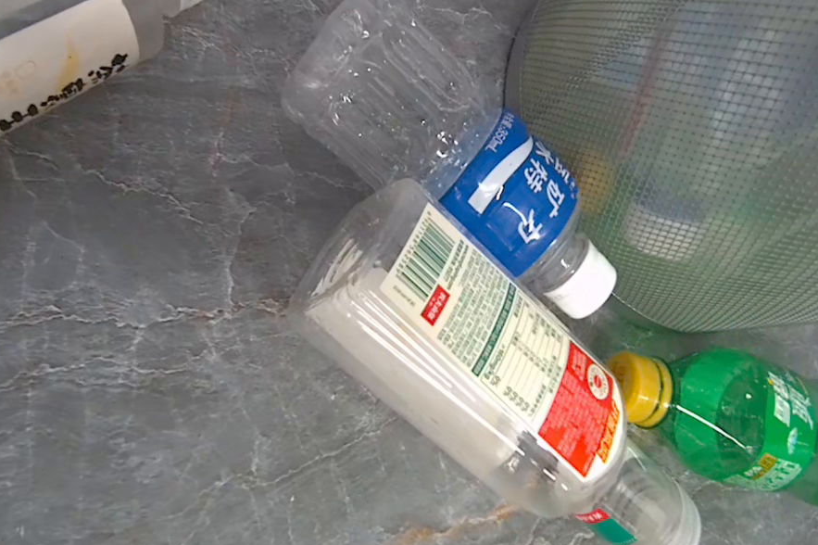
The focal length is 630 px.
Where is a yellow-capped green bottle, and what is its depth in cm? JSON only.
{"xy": [762, 427], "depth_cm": 29.3}
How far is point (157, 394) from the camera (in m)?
0.235
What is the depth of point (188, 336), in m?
0.244
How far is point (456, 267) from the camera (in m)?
0.221
